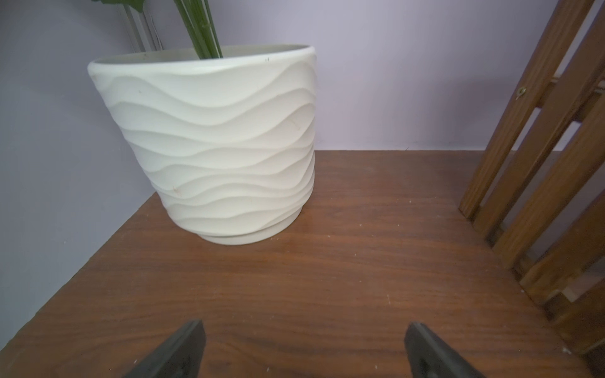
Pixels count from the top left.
pointing line of jaws within 4.1 cm of the white ribbed plant pot located at (222, 144)
Return a boolean.
false
left/right distance from the fingertips to the rack located at (547, 190)
(Unit: cm) A rough figure will do. Tell me briefly.
21 cm right or so.
The white ribbed plant pot located at (222, 144): how far in front of the fingers, along the direction the hand points? (Unit: cm) A rough figure will do. Tell me briefly.
Looks like 12 cm.
Compute the distance along the gripper's forward axis from the finger tips to the rack located at (547, 190). (Unit: cm) A rough figure will do. Tell me briefly.
About 11 cm, forward only.
